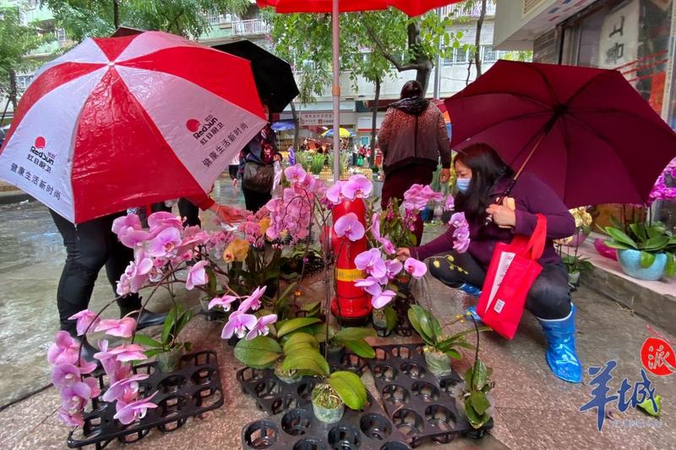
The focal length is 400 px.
Question: Depth of the black umbrella at (x=266, y=73) from the viewer? I need it in meters. Leave out the unit.
Answer: 2.77

Question: Next, the distance between the red tote bag at (x=511, y=280) and the umbrella rib at (x=607, y=143). I need it in meters. Leave out the unit.
Answer: 0.66

Question: Determine the distance from the black umbrella at (x=266, y=73) to the point at (x=411, y=126). I need it in meters. Leave out the unit.
Answer: 1.08

Question: How much deeper does the point at (x=275, y=96) sit in the image than the umbrella rib at (x=607, y=143)? I need it in meters. Leave out the unit.
Answer: 1.33

Question: Camera-wise, the red tote bag or the person holding umbrella at (x=502, y=229), which is closer?
Answer: red tote bag

Question: I'm wondering how far the person holding umbrella at (x=502, y=229) is from the woman's blue rain boot at (x=563, y=347). I need it in meters. Leave out the unit.
Answer: 0.53

Question: If I'm looking through this camera, how far away is the woman's blue rain boot at (x=563, y=347)? I need it in meters. Leave out the unit.
Answer: 1.60

